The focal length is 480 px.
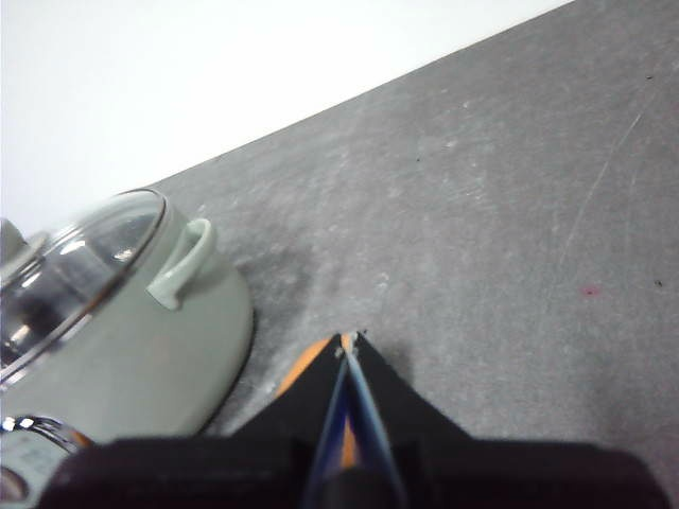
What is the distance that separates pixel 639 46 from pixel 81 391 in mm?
580

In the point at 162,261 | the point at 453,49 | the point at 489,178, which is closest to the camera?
the point at 162,261

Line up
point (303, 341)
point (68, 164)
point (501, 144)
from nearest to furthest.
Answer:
point (303, 341) < point (501, 144) < point (68, 164)

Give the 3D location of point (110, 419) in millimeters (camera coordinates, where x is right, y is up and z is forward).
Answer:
(-154, -108, 312)

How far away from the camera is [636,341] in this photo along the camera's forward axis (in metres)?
0.264

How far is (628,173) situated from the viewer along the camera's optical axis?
360mm

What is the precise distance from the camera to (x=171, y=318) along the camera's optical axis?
0.332 metres

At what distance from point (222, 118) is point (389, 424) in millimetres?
869

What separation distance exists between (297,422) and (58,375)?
269 millimetres

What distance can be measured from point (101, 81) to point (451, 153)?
2.225 feet

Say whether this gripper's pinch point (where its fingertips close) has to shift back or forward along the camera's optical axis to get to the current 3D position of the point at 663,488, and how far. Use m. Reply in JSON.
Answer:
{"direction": "forward", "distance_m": 0.076}

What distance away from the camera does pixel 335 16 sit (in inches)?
28.54

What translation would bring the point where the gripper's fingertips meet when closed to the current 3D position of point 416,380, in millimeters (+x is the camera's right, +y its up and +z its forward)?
(45, -58, 181)

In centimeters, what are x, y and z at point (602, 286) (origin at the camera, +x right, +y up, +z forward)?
(15.8, -2.1, 29.9)

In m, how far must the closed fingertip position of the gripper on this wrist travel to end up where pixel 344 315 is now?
0.266

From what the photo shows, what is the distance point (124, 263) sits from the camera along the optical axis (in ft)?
1.044

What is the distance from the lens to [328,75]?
78.8 centimetres

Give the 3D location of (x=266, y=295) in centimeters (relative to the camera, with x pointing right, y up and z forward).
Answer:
(-8.1, -4.2, 47.7)

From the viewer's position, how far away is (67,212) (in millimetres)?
1088

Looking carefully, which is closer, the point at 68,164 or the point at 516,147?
the point at 516,147

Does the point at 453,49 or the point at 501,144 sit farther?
the point at 453,49

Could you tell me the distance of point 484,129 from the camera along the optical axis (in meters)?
0.512

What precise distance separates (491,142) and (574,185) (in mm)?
127

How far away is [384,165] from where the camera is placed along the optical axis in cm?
56.2

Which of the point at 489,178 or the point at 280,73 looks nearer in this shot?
the point at 489,178

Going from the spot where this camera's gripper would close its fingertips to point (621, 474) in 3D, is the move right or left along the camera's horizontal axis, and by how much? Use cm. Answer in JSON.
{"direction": "right", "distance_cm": 3.0}

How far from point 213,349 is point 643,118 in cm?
39.4
